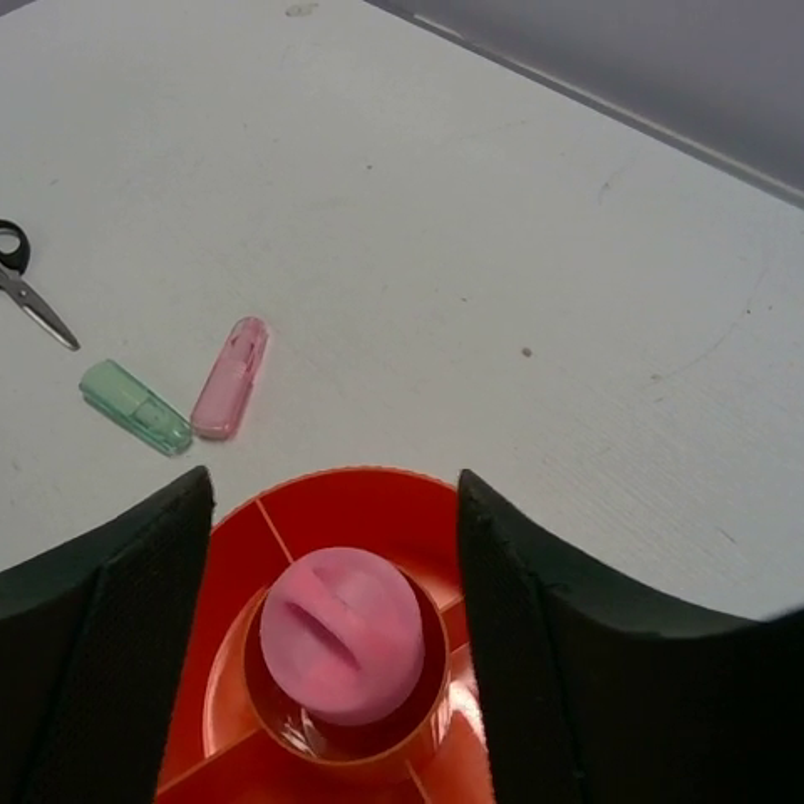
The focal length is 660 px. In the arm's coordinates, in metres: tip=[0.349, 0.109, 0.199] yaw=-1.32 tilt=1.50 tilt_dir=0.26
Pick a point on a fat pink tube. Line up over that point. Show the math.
Fat pink tube: at (345, 633)
Where the gripper would land: (345, 540)
Gap right in the image ≈ 0.001 m
Gap up in the image ≈ -0.026 m
Image right, in the arm's axes = (cos(yaw), sin(yaw)) = (cos(-1.32), sin(-1.32)) = (0.248, -0.969)
Image up, in the arm's axes = (-sin(yaw), cos(yaw)) = (0.969, 0.248)
Move = gap right · image right + gap up · image up = 0.001 · (0.248, -0.969) + (-0.026) · (0.969, 0.248) = (-0.025, -0.007) m
Goal = tip + move = (0.349, 0.109) + (-0.025, -0.007) = (0.324, 0.102) m
Distance to move = √((-0.025)² + (-0.007)²) = 0.026 m
Lined up to begin with (within 0.02 m)? 0.026 ≥ 0.02, so no
